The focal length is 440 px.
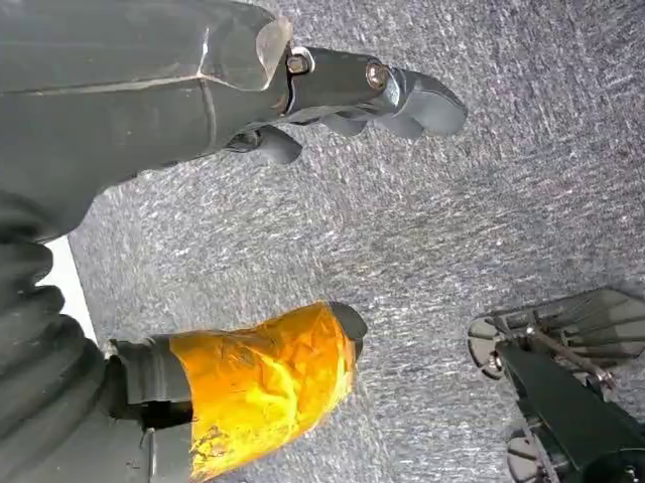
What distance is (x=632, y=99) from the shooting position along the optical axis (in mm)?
448

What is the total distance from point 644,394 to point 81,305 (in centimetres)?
129.0

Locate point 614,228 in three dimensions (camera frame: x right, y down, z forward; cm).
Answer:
(33.2, -1.4, 47.6)

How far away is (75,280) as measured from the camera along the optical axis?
1.237 meters

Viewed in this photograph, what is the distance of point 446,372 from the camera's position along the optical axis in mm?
632

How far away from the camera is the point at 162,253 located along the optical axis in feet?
3.198

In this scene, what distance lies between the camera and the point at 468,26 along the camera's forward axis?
0.533m

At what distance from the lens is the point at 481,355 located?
22.88 inches

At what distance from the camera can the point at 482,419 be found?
24.06 inches

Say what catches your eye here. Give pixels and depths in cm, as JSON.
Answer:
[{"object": "grey carpet floor", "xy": [577, 160], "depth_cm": 48.7}]

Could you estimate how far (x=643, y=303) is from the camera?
0.460 m

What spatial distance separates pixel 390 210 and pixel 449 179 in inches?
3.93

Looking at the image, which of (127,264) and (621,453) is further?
(127,264)

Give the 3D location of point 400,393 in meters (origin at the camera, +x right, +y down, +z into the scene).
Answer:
(0.125, 0.242, 0.686)

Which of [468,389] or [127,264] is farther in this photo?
[127,264]

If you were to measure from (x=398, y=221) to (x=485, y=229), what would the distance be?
12.5cm

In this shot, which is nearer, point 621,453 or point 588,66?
point 621,453

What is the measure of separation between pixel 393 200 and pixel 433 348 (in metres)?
0.226
